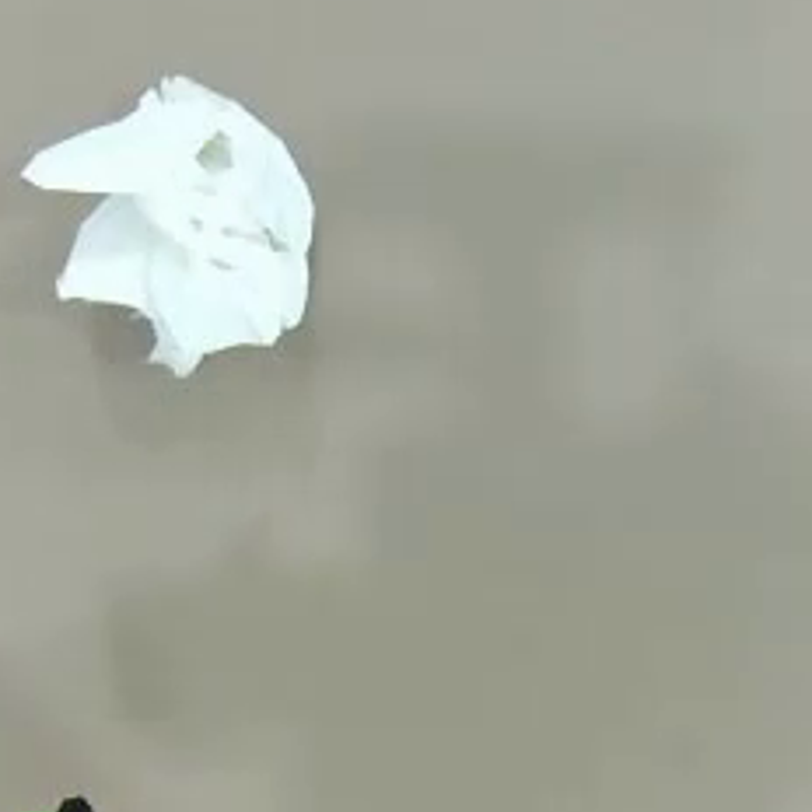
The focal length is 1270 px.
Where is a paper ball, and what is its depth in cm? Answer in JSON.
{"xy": [176, 229], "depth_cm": 22.8}
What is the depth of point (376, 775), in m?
0.260
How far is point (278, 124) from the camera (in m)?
0.251
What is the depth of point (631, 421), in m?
0.253
